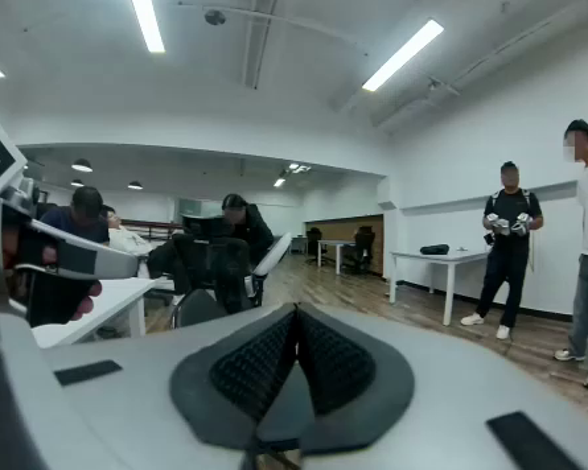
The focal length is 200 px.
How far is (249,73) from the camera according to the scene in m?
2.627

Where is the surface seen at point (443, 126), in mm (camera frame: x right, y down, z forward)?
(2526, -1745, 2558)

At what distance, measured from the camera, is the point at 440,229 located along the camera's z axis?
2.973 meters

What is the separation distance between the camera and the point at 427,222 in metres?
3.223

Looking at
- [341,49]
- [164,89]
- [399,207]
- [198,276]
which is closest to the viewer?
[198,276]

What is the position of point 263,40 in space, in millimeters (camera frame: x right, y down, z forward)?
(-423, -2613, 1930)

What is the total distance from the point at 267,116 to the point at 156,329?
3436mm

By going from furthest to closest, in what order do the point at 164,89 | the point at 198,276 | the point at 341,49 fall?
the point at 164,89 > the point at 341,49 > the point at 198,276

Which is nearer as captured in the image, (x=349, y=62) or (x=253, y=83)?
(x=349, y=62)

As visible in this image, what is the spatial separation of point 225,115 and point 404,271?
14.688 feet

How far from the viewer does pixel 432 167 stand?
2906 millimetres

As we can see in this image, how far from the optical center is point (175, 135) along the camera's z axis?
2675 mm

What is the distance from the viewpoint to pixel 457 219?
8.682 feet

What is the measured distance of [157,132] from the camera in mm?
2592

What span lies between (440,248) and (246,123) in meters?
3.503

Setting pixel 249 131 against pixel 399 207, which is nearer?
pixel 249 131

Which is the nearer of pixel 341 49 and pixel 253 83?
pixel 341 49

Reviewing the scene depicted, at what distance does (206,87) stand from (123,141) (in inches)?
67.04

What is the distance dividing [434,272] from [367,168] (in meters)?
2.296

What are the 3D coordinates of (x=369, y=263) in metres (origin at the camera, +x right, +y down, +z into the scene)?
(1.827, 0.720, 4.726)

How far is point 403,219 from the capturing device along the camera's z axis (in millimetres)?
3784

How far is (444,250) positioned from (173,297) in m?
3.598

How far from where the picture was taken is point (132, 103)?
2.404 m
